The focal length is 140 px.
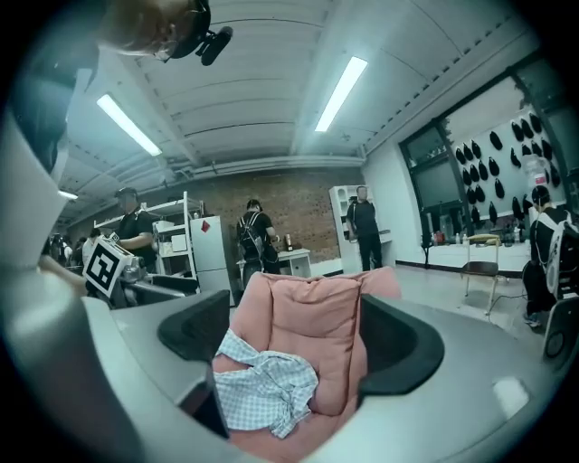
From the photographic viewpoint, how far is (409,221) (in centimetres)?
216.0

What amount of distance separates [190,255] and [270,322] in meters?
1.992

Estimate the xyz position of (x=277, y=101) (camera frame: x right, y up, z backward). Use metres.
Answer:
(-0.231, 1.790, -1.526)

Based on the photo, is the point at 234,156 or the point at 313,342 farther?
the point at 234,156

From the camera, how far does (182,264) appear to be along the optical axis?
82.29 inches

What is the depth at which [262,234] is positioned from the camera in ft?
5.835

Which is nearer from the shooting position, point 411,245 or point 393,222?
point 411,245

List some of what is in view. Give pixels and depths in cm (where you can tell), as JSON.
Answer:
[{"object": "shirt", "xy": [262, 389]}, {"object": "cushion", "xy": [312, 316], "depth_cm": 44.5}]

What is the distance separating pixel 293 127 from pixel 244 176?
4.657 ft

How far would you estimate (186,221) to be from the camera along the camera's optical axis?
1838mm

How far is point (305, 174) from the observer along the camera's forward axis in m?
2.988

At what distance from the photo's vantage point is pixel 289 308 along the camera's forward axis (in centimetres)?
49.6

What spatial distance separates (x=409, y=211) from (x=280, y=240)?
2607 millimetres

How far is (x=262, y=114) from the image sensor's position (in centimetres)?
172.0

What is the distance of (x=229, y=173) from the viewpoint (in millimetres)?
2515

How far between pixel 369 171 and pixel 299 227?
223.6 centimetres

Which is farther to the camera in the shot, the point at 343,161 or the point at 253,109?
the point at 343,161

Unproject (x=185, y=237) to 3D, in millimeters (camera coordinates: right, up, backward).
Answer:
(-1731, -168, -1852)
